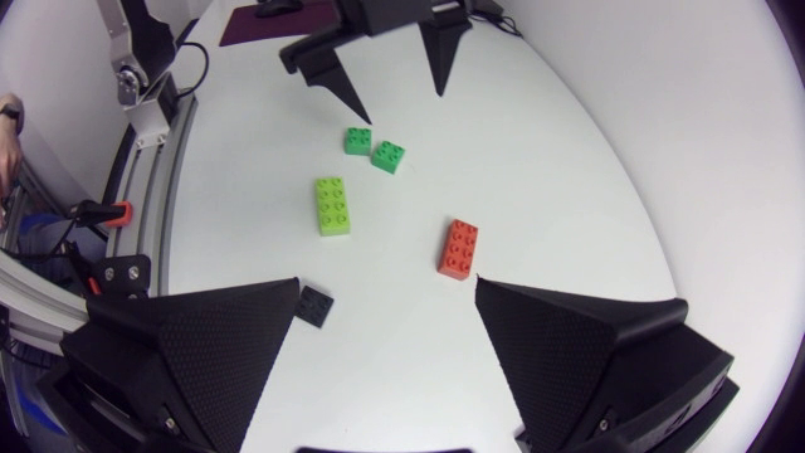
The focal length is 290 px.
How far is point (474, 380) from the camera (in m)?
0.26
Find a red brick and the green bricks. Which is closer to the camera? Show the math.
Red brick: pixel (459, 247), depth ≈ 30.8 cm
Green bricks: pixel (359, 140), depth ≈ 35.7 cm
Comparison: 30.8 < 35.7
Closer: red brick
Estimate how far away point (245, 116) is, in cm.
36.8
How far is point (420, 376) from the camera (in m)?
0.25
